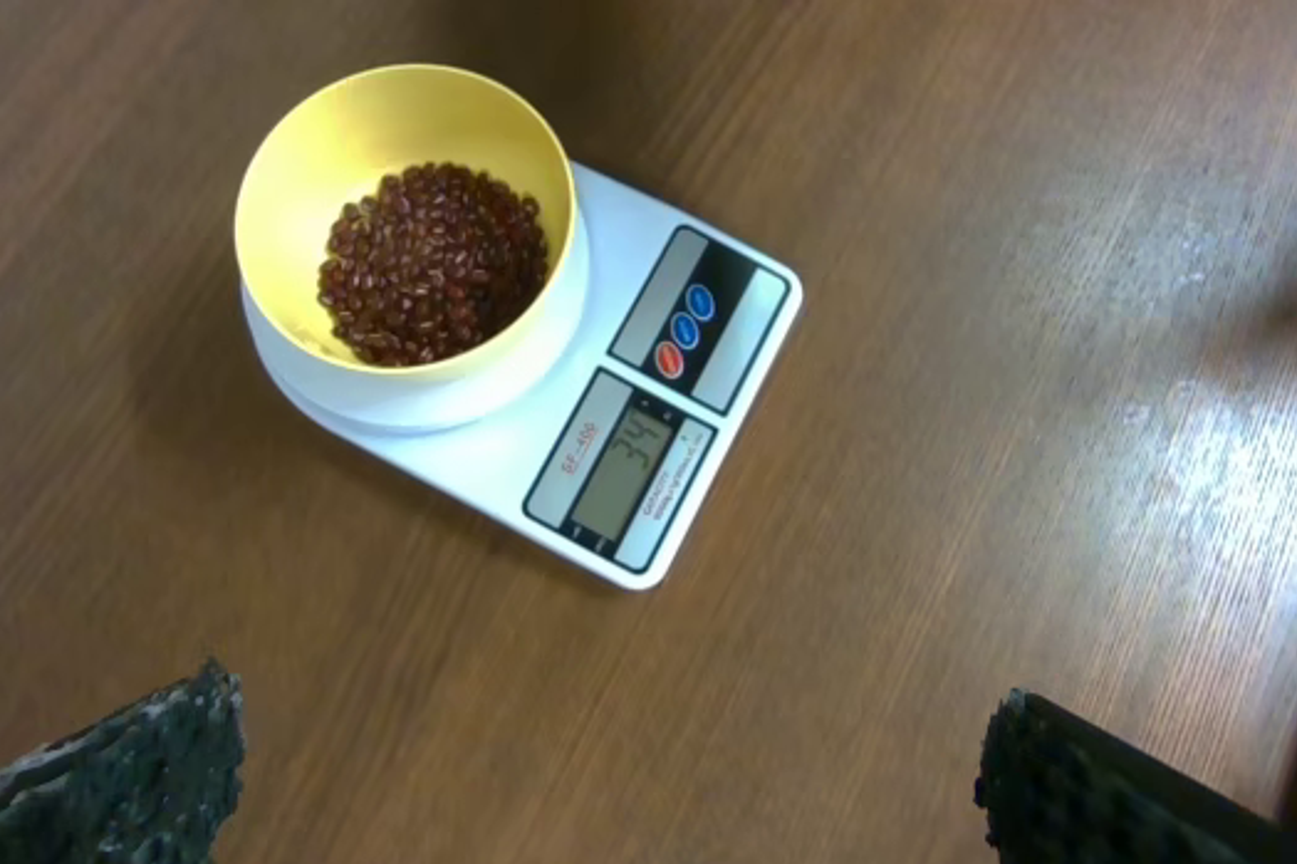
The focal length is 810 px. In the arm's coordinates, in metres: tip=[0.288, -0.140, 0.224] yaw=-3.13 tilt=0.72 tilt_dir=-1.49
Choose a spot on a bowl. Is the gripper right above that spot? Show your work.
Bowl: at (402, 115)
Where the gripper would land: (653, 683)
Offset right in the picture: about -0.098 m
Offset up in the picture: about 0.211 m
Picture right, in the arm's axes = (cos(yaw), sin(yaw)) = (cos(-3.13), sin(-3.13)) = (-1.000, -0.012)
Picture up, in the arm's axes = (-sin(yaw), cos(yaw)) = (0.012, -1.000)
Move = offset right * picture right + offset up * picture up = -0.098 * (-1.000, -0.012) + 0.211 * (0.012, -1.000) = (0.101, -0.210) m
Target = tip + move = (0.288, -0.140) + (0.101, -0.210) = (0.389, -0.350) m
Length of the move = sqrt(0.101^2 + (-0.210)^2) = 0.233 m
Lined up (within 0.02 m)? 0.233 >= 0.02, so no
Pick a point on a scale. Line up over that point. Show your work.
Scale: at (582, 459)
Where the gripper would land: (653, 683)
Offset right in the picture: about -0.029 m
Offset up in the picture: about 0.087 m
Picture right, in the arm's axes = (cos(yaw), sin(yaw)) = (cos(-3.13), sin(-3.13)) = (-1.000, -0.012)
Picture up, in the arm's axes = (-sin(yaw), cos(yaw)) = (0.012, -1.000)
Move = offset right * picture right + offset up * picture up = -0.029 * (-1.000, -0.012) + 0.087 * (0.012, -1.000) = (0.030, -0.087) m
Target = tip + move = (0.288, -0.140) + (0.030, -0.087) = (0.318, -0.227) m
Length of the move = sqrt(0.030^2 + (-0.087)^2) = 0.092 m
Lined up already (within 0.02 m)? 0.092 >= 0.02, so no
